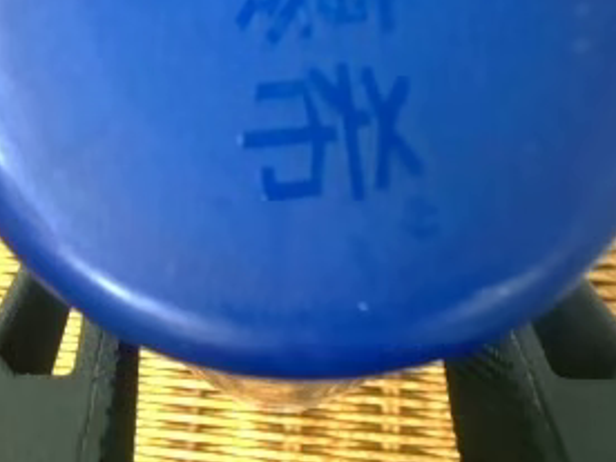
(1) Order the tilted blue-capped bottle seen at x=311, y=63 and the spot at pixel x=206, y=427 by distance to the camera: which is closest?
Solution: It's the tilted blue-capped bottle seen at x=311, y=63.
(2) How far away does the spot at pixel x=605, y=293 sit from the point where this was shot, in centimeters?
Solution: It's 24 cm away.
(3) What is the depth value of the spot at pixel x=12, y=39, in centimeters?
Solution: Maybe 6 cm.
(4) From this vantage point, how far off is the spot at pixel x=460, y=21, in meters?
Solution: 0.06 m or so.
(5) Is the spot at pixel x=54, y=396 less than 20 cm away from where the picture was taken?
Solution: yep
